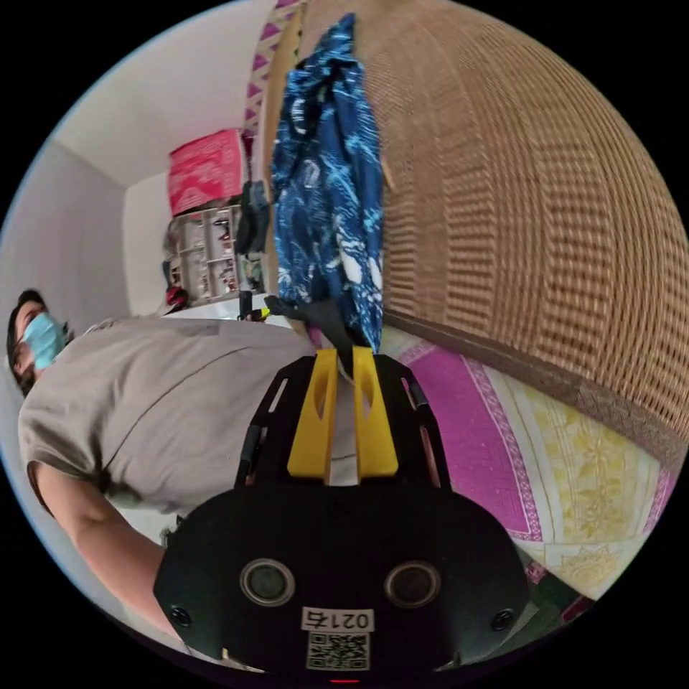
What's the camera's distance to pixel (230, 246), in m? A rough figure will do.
about 2.17m

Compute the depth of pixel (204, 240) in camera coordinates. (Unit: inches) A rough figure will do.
about 78in

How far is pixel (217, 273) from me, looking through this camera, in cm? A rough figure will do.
about 236cm

